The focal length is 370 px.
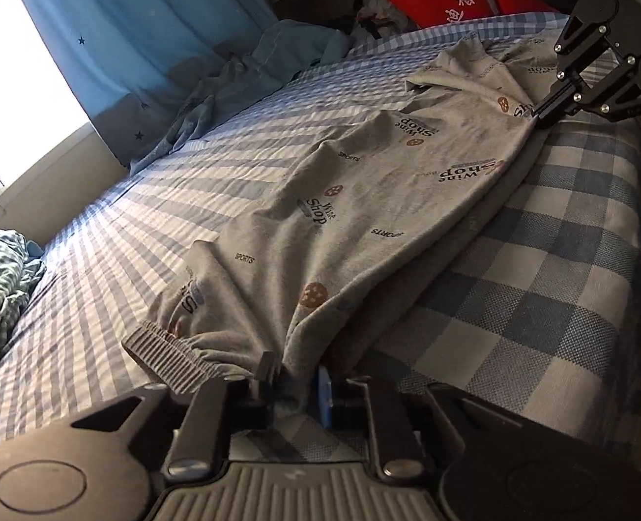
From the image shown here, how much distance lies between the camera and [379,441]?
67 mm

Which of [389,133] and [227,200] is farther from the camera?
[227,200]

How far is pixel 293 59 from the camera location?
4.042ft

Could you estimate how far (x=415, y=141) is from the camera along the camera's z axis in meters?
0.33

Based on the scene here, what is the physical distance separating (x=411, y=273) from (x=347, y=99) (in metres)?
0.52

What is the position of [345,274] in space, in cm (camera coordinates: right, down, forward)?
(1.4, 0.7, 19.8)

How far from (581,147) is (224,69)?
149.5 centimetres

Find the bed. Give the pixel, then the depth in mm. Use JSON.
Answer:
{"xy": [539, 288], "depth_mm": 157}

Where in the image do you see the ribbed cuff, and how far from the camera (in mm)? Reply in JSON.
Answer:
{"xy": [165, 352], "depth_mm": 177}

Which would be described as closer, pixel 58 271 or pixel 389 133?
pixel 389 133

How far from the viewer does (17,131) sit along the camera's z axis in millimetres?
989

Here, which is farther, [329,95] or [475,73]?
[329,95]

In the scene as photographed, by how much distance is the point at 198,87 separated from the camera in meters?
1.32

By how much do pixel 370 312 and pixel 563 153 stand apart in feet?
0.67

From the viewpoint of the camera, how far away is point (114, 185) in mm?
1217

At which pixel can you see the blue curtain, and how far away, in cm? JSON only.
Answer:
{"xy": [135, 8], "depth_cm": 111.5}

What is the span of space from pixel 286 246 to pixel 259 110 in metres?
0.81

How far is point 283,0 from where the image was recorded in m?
1.40

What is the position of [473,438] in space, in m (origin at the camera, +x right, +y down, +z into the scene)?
(0.033, 0.037, 0.065)

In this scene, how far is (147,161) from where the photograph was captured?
1116 mm
